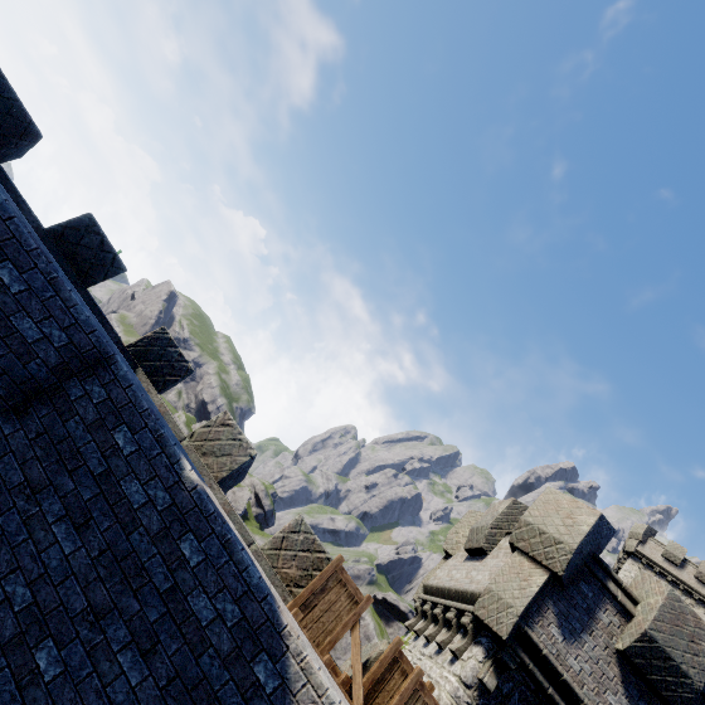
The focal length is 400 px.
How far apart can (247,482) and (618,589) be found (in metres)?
70.6

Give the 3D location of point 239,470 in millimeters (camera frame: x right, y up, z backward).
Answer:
(-2583, -2721, -9447)

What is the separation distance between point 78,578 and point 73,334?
286 cm

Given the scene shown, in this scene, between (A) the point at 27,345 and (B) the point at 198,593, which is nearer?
(B) the point at 198,593

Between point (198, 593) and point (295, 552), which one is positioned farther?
point (295, 552)

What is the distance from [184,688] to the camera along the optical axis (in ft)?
13.6

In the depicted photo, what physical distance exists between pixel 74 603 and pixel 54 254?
6.90m

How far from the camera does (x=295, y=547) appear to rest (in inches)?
342

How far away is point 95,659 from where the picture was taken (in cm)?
414

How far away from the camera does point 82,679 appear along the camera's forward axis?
4.07m

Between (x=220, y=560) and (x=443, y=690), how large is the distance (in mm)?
6751

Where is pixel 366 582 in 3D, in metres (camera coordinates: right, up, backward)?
(3.02, -45.10, -79.86)

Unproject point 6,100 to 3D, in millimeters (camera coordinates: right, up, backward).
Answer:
(-6463, 4733, -7667)

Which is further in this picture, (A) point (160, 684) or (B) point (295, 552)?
(B) point (295, 552)

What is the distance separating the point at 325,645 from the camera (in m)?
7.57

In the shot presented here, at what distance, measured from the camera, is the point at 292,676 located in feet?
14.0

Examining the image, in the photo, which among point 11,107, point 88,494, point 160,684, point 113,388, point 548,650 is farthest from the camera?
point 548,650

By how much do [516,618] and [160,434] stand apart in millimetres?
8076

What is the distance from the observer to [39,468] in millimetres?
4846

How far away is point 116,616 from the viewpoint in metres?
4.32

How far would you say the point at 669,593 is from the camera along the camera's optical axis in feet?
28.4

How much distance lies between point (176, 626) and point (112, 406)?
8.80 feet

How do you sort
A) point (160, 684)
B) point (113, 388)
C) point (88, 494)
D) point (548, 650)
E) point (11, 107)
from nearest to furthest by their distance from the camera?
1. point (160, 684)
2. point (88, 494)
3. point (113, 388)
4. point (11, 107)
5. point (548, 650)
